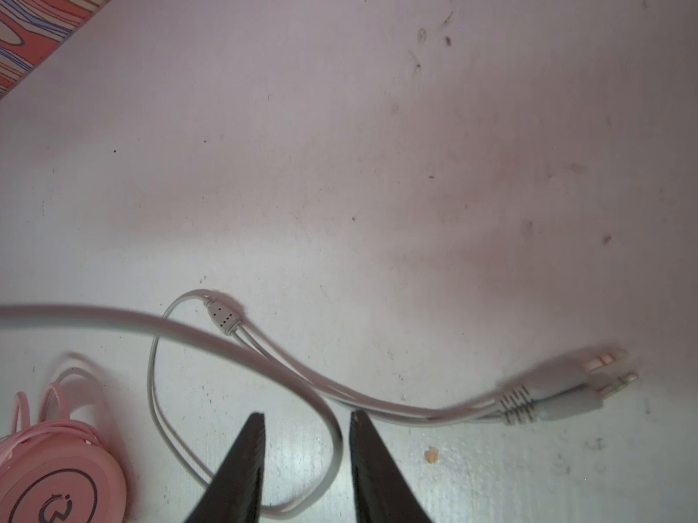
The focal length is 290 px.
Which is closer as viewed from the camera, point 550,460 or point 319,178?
point 550,460

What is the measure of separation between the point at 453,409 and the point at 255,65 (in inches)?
9.50

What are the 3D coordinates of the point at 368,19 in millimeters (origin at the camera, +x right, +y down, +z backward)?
(10, -134, -176)

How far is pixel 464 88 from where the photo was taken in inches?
6.08

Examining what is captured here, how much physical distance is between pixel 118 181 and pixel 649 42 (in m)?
0.38

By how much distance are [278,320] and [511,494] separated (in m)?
0.14

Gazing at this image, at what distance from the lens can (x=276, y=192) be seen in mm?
195

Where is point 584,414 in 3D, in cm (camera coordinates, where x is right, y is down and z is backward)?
(9.2, 5.7, -13.2)

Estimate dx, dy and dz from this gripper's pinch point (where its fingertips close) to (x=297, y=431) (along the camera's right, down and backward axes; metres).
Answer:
(-0.018, 0.049, -0.086)

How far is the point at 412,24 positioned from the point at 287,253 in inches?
5.50

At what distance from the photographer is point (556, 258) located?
138 mm

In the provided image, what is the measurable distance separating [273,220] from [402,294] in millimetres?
96

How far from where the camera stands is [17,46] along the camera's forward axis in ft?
1.24

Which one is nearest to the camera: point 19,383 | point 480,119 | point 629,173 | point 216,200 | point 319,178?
point 629,173

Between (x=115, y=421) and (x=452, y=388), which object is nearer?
(x=452, y=388)

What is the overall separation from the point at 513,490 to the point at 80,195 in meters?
0.45

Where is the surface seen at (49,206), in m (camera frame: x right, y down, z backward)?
(-0.394, -0.069, -0.332)

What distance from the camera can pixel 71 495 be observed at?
20.2 centimetres

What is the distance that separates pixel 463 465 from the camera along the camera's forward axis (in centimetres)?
14.6

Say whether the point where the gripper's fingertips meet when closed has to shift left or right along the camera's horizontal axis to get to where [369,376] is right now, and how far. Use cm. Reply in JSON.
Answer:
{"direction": "right", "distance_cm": 2.5}

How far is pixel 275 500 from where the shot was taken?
0.18 meters

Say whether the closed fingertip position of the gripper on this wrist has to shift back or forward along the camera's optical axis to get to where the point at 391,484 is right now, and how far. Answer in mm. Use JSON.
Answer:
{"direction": "back", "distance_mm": 27}

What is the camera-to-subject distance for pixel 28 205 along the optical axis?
1.186 ft

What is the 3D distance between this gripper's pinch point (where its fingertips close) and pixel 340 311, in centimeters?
8.3

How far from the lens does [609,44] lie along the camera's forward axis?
13.5cm

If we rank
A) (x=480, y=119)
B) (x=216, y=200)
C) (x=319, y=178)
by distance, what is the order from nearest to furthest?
1. (x=480, y=119)
2. (x=319, y=178)
3. (x=216, y=200)

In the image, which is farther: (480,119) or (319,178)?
(319,178)
